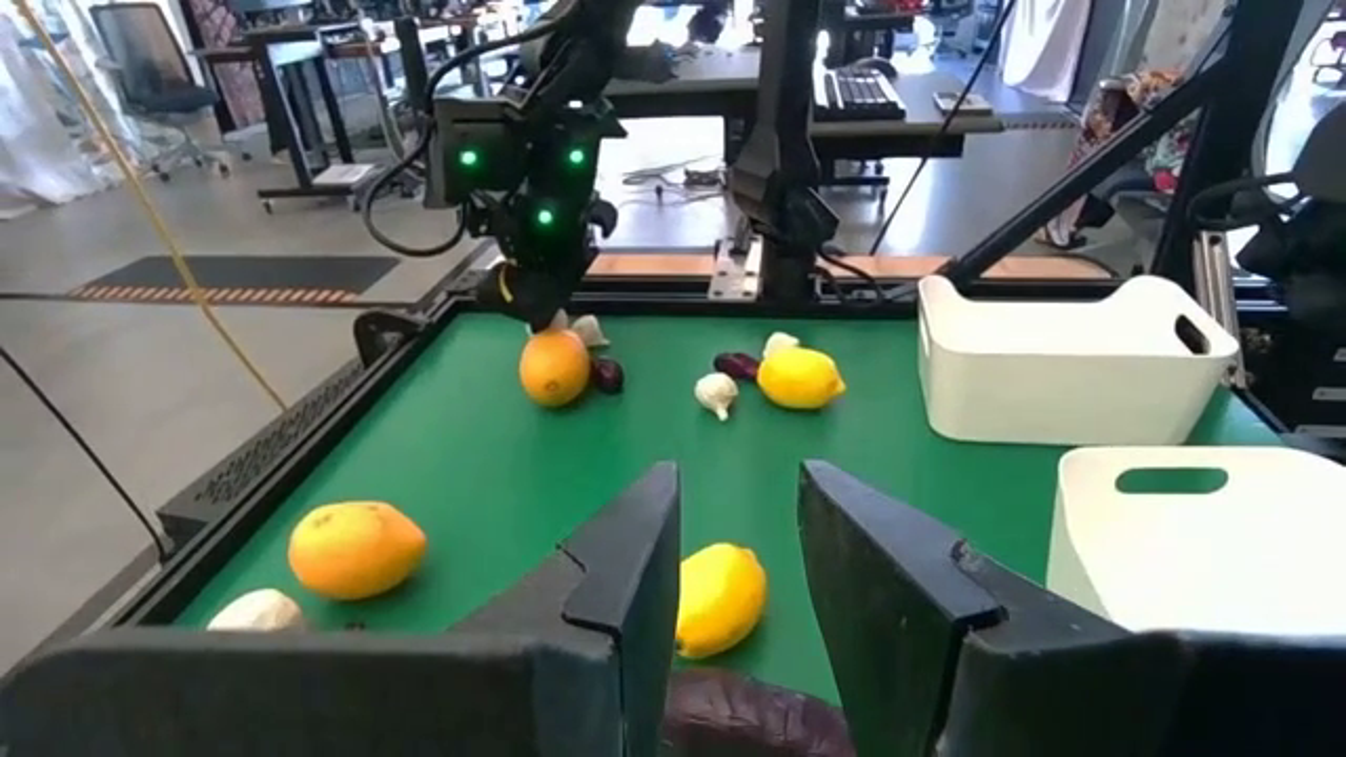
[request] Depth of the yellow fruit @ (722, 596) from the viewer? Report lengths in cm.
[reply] 35.2
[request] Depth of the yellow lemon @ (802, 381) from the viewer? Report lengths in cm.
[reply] 53.7
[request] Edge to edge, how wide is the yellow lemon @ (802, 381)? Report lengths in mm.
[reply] 67
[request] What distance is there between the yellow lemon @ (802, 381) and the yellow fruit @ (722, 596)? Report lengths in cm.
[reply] 22.9
